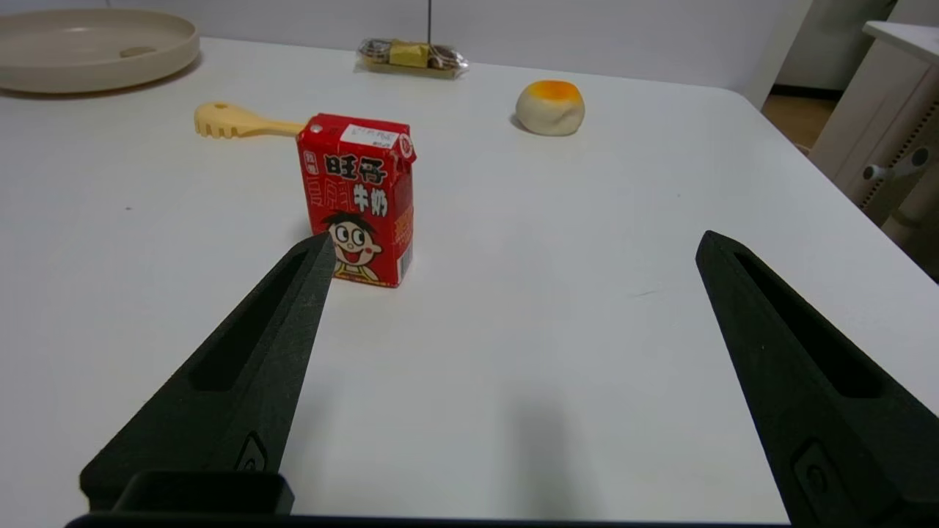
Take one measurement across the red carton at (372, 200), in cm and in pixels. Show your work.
Real span ~ 5.3 cm
Edge pixels: (306, 198), (412, 202)
Span in the image = sqrt((412 - 306)**2 + (202 - 198)**2) = 106 px
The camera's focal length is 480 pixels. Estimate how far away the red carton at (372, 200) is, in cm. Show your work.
Distance from the camera = focal length * real span / span in the image = 480 * 5.3 / 106 = 24.0 cm
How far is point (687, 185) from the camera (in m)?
0.402
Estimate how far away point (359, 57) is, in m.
0.589
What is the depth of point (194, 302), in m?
0.253
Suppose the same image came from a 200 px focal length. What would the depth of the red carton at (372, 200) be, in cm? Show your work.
Distance from the camera = focal length * real span / span in the image = 200 * 5.3 / 106 = 10.0 cm
